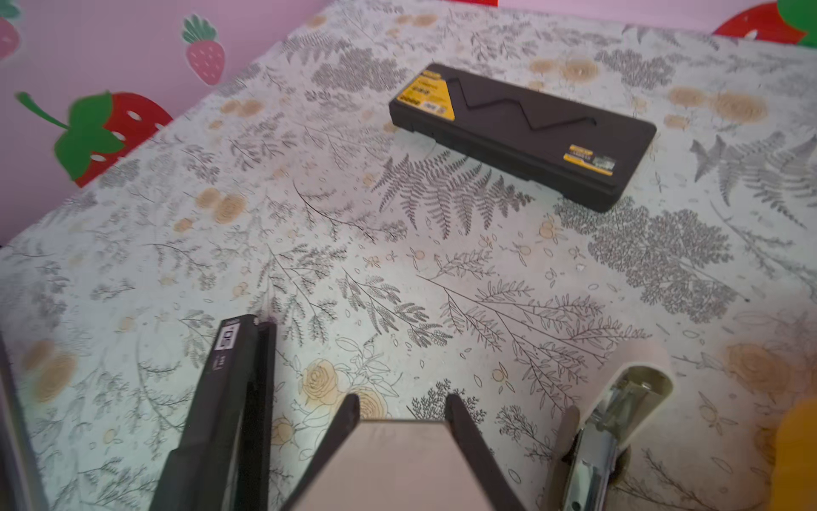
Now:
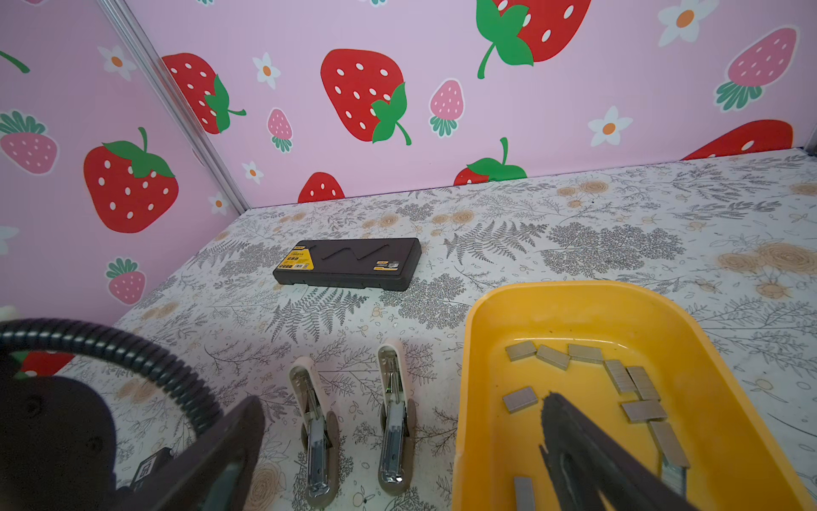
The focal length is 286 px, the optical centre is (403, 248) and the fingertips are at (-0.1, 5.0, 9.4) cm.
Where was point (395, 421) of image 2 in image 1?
[594, 458]
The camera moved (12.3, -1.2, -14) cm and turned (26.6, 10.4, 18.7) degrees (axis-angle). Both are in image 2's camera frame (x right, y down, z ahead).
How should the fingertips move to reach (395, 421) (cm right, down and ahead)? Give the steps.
Match in image 1: (594, 458)
Lens distortion: small
Corrected for the turn = (594, 458) rotated by (-26.6, -10.4, -18.7) degrees = (704, 597)
Disparity in x = 704 - 395 = 309 px
Pixels from centre = 704 - 403 = 301 px
Depth = (focal length * move right - pixels from centre * move ahead) / disparity = (286 * 12.3 - 301 * (-14)) / 309 = (3517.8 - (-4214)) / 309 = 7731.8 / 309 = 25.0 cm
Right of the camera: about -0.7 cm
Down from the camera: about 14.2 cm
From the fingertips = (right, down, depth) - fingertips = (-0.7, 14.2, 25.0) - (-0.1, 5.0, 9.4) = (-0.6, 9.2, 15.6) cm
If I closed now, would that point be between the fingertips? no
